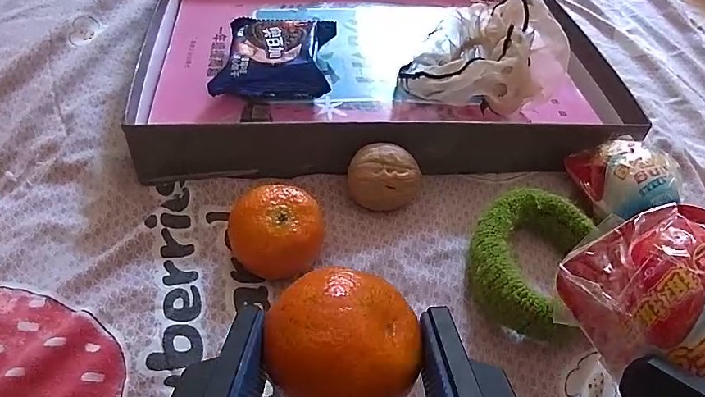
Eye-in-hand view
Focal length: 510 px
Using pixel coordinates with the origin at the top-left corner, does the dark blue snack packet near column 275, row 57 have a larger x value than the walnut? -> no
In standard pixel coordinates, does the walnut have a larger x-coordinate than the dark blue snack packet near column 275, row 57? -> yes
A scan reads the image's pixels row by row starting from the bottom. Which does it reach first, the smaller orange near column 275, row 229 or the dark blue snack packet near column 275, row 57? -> the smaller orange
